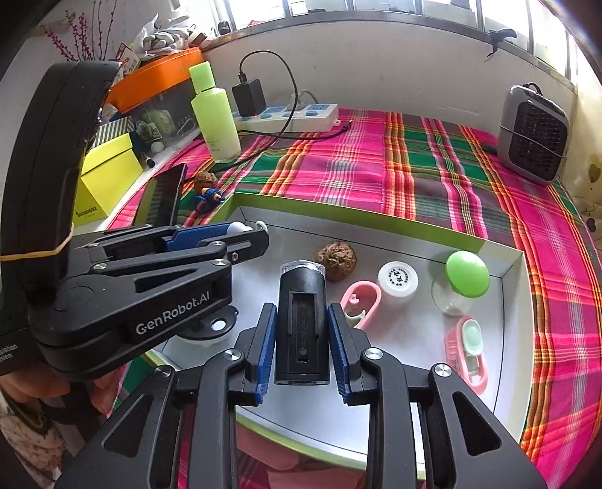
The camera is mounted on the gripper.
Question: Along the viewing direction, how far away is the spot at pixel 374,135?
Answer: approximately 295 mm

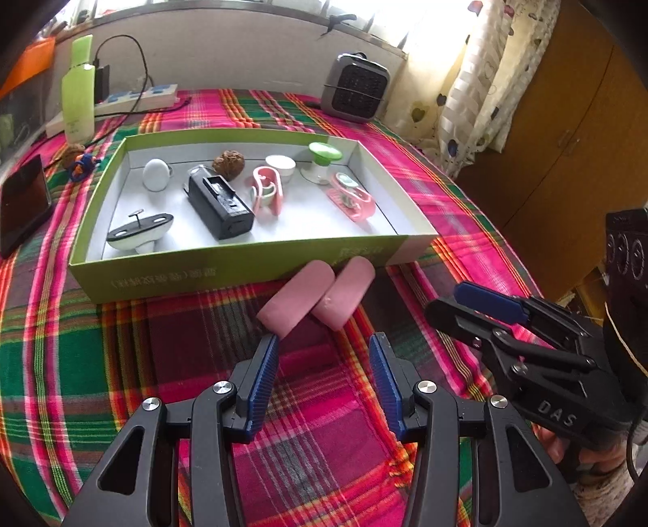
Question: Along the viewing direction, how far away is the spot at pixel 339,183?
Answer: approximately 206 mm

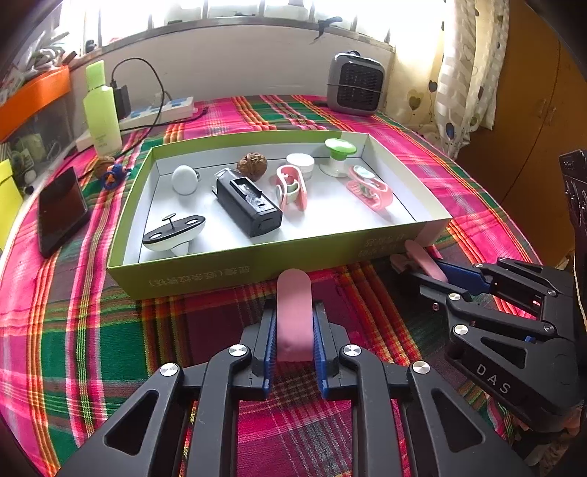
Question: Along the viewing direction, how far away is the spot at pixel 340,210?
Answer: approximately 188 mm

